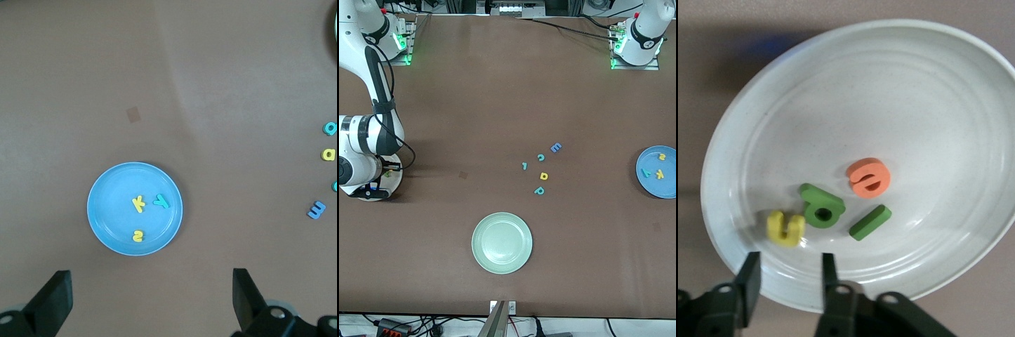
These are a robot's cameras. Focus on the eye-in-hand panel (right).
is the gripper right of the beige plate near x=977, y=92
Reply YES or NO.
NO

